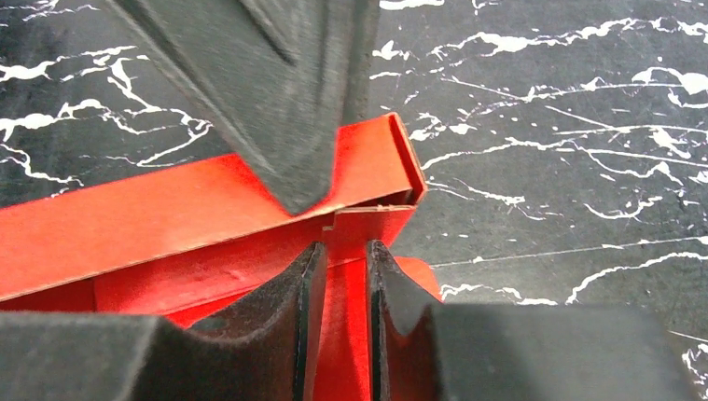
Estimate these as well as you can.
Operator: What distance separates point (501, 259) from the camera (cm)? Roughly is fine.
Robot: 18cm
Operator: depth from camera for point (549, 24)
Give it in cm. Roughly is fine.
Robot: 24cm
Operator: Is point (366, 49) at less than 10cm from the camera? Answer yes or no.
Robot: no
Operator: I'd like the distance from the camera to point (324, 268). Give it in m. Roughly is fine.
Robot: 0.14m
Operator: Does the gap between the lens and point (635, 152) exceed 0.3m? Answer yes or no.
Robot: no
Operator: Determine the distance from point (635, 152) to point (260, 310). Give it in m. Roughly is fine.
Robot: 0.21m
